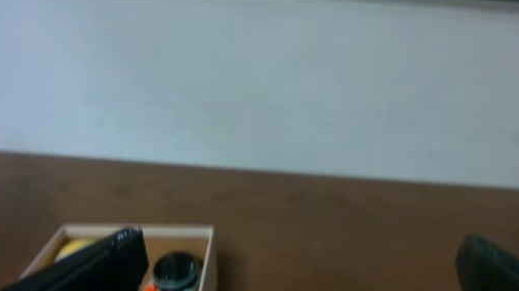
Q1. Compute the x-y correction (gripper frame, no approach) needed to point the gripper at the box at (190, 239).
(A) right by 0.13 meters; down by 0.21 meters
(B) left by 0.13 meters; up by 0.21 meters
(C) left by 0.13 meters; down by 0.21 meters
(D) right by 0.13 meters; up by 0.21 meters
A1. (C)

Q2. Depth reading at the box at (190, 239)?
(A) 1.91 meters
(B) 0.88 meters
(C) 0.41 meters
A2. (C)

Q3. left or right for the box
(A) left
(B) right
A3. (A)

